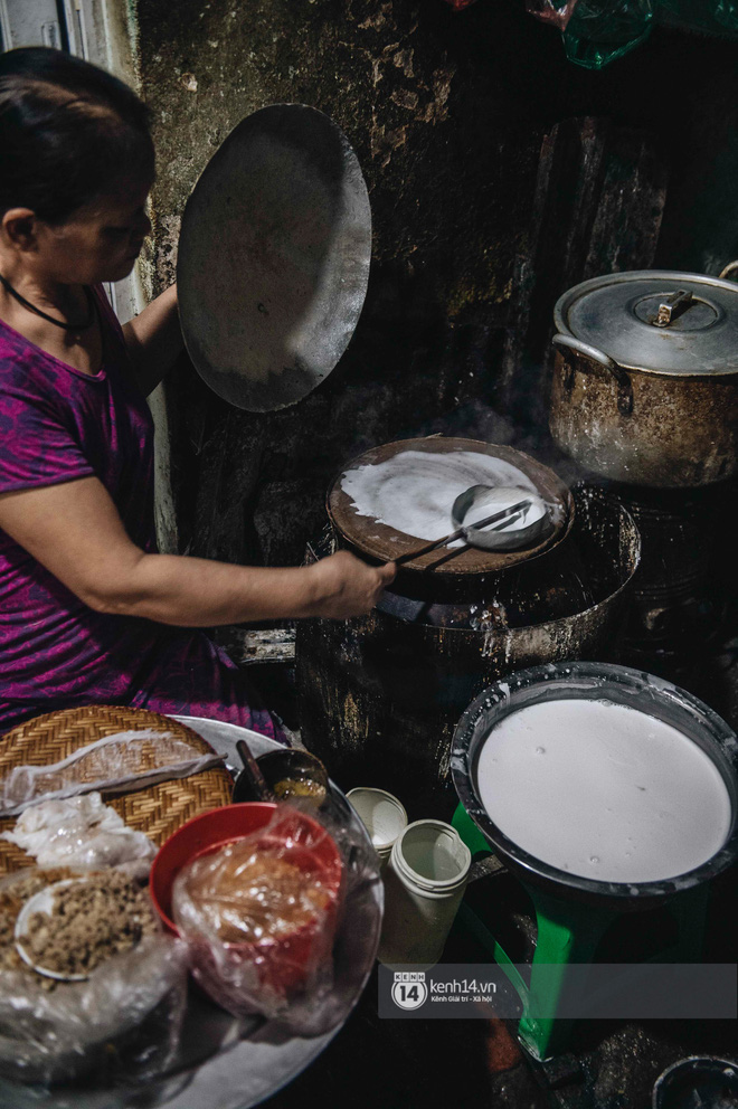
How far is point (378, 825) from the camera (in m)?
2.820
